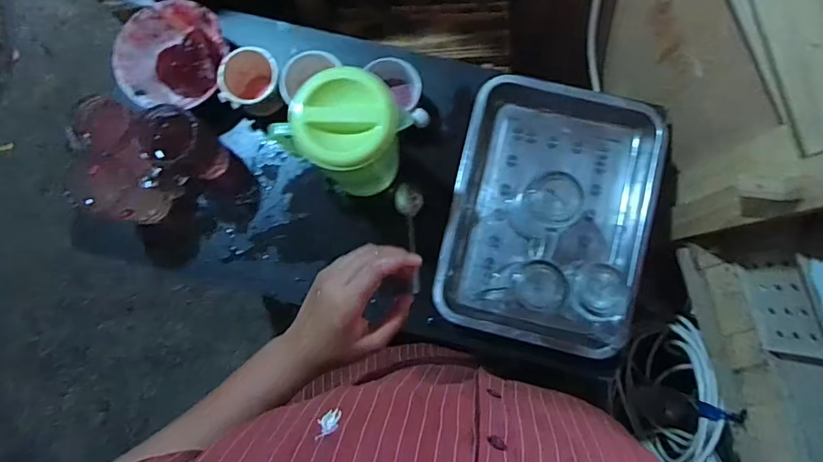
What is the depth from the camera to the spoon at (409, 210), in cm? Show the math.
Edges: (412, 185), (412, 292)
Real size across the line of sight ≈ 14.9 cm
Apparent size = 292 − 185 = 107 px
Focal length ≈ 510 px
Distance = focal length × real size ÷ apparent size = 510 × 14.9 ÷ 107 = 71.0 cm
